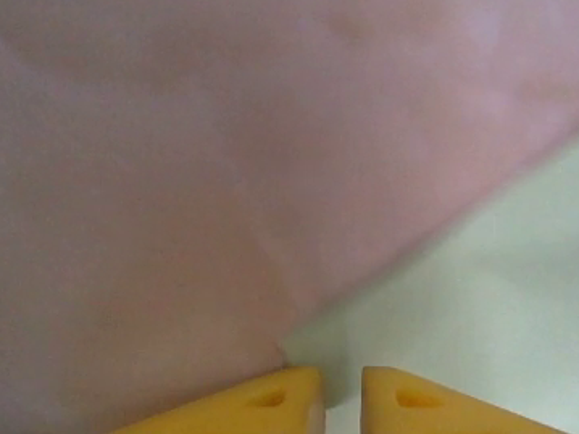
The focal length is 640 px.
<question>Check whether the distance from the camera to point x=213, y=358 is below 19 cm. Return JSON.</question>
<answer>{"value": true}</answer>
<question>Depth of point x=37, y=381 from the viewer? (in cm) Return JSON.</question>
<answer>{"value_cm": 7.4}</answer>
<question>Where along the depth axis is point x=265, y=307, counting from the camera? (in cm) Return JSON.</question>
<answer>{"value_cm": 8.6}</answer>
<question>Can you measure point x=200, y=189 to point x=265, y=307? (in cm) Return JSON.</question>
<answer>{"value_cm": 2.0}</answer>
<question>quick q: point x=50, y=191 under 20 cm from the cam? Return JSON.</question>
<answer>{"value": true}</answer>
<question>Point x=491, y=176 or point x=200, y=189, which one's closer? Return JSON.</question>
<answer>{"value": "point x=200, y=189"}</answer>
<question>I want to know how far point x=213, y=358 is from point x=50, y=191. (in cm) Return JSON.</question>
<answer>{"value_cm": 3.1}</answer>
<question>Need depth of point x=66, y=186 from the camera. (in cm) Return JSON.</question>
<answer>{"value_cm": 6.8}</answer>
